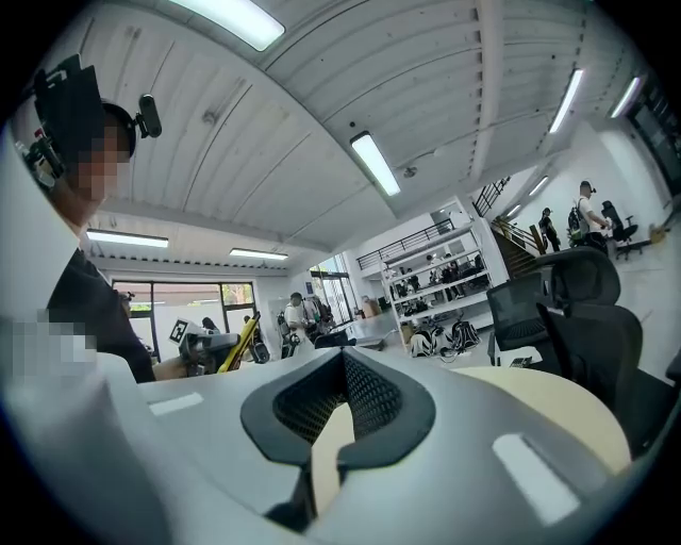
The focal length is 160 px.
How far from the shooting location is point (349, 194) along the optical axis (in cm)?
247.9

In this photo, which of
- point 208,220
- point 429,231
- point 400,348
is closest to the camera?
point 208,220

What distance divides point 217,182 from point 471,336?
4025 millimetres

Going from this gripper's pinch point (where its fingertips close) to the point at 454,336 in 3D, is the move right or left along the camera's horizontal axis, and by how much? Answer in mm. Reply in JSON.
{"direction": "right", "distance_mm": 1809}

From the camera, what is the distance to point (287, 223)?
2783 mm

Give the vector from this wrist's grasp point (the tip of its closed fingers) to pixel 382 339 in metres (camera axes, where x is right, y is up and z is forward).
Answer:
(0.969, -1.569, 3.412)

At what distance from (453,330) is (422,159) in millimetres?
2726

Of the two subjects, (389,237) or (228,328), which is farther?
(389,237)

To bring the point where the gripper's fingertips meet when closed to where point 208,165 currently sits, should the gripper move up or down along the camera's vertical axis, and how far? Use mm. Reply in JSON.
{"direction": "up", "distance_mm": 1139}

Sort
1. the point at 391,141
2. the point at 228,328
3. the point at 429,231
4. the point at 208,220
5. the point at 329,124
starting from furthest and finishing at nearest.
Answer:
the point at 429,231 → the point at 228,328 → the point at 208,220 → the point at 391,141 → the point at 329,124

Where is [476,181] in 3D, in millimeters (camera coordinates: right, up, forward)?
(2723, 1783, 2432)

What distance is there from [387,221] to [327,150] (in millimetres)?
2383

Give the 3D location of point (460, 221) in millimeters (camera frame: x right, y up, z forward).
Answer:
(5659, 2276, 6467)

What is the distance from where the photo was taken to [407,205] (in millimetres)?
3291

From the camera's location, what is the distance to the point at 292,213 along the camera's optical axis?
253.6 centimetres

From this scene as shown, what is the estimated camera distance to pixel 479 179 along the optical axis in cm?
238.6

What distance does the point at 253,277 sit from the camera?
4.192 m

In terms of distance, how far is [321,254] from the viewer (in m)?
4.366

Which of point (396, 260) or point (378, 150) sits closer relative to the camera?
point (378, 150)

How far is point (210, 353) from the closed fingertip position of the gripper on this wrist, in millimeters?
341

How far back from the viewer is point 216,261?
3223 mm

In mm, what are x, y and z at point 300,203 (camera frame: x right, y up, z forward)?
(-638, 1032, 2370)

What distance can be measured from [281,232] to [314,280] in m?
2.419

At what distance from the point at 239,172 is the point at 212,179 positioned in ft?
1.112

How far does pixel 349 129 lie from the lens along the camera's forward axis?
1372 millimetres

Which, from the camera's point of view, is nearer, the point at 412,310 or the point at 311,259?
the point at 412,310

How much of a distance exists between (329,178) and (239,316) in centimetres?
396.3
